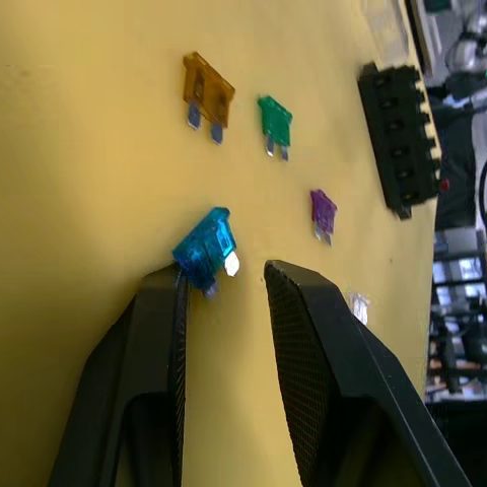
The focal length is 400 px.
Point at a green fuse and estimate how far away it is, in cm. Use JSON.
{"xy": [275, 117], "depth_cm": 14.5}
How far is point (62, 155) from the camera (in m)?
0.078
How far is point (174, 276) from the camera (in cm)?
8.6
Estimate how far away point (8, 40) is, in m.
0.073
